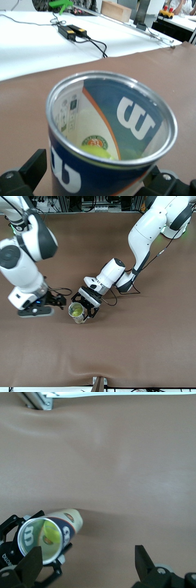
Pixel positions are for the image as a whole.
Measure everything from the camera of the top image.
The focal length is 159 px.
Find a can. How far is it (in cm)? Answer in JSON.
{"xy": [109, 135], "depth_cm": 17.0}
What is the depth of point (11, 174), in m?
0.101
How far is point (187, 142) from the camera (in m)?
0.355
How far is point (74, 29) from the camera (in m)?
0.760
